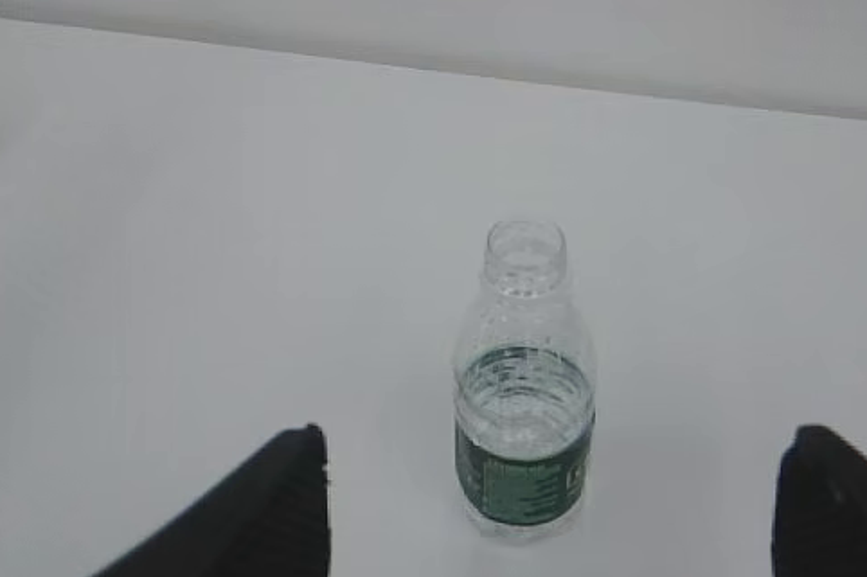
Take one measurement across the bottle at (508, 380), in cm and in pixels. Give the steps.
True size ≈ 5.7 cm
Edge pixels: (455, 380), (594, 380)
Apparent size = 594 - 455 = 139 px
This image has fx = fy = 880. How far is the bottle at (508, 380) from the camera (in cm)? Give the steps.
Distance from the camera = focal length · true size / apparent size = 880 · 5.7 / 139 = 36.1 cm
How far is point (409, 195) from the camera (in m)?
0.581
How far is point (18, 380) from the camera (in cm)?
47.0
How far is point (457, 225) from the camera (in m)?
0.564
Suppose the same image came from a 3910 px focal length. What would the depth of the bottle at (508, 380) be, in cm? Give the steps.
Distance from the camera = focal length · true size / apparent size = 3910 · 5.7 / 139 = 160.3 cm
